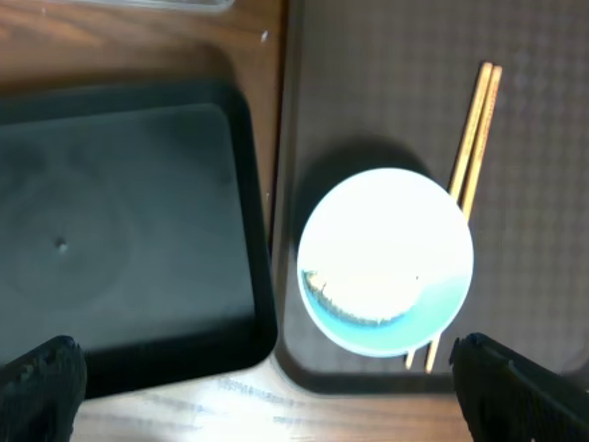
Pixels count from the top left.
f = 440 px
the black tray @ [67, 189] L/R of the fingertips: left
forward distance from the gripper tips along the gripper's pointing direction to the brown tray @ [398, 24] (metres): 0.29
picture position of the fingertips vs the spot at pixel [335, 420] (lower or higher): higher
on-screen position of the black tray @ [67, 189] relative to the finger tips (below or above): above
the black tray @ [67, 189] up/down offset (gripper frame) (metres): 0.05 down
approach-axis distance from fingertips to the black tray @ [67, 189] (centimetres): 20
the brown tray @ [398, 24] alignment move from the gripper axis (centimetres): 10 to the right and 5 up
